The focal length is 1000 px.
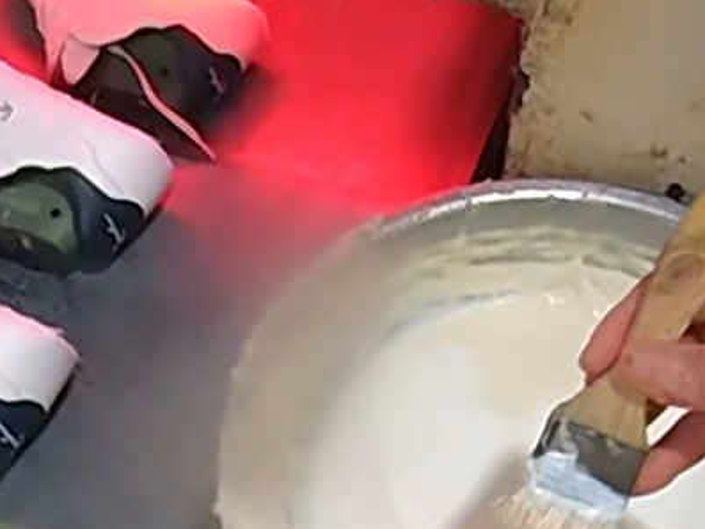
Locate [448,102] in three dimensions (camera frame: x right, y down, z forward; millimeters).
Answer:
(73, -122, 755)

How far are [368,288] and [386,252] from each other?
2.2cm

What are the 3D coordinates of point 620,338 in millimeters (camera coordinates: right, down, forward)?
(93, 26, 341)

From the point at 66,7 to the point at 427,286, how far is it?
387 mm

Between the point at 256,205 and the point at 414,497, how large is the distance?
0.952ft

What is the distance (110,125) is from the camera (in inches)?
27.02

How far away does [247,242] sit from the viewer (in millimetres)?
720

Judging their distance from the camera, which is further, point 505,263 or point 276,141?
point 276,141

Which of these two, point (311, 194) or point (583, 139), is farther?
point (311, 194)

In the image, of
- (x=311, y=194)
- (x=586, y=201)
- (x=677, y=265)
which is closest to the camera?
(x=677, y=265)

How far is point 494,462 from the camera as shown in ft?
1.765

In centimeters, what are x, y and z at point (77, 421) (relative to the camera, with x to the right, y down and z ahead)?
(-17.4, 10.0, 63.1)

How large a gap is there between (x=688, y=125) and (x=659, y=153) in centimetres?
2.6

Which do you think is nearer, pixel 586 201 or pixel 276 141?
pixel 586 201

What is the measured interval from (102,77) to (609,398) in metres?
0.555

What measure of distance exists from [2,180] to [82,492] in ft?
0.736

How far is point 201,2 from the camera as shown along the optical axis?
77.5 cm

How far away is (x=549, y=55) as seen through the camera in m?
0.546

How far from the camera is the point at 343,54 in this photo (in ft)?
2.640

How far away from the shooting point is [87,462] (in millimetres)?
610

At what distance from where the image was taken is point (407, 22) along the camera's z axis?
77.9 cm

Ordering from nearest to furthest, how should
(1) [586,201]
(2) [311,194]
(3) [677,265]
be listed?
(3) [677,265] < (1) [586,201] < (2) [311,194]

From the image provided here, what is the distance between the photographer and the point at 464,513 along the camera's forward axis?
1.719 ft
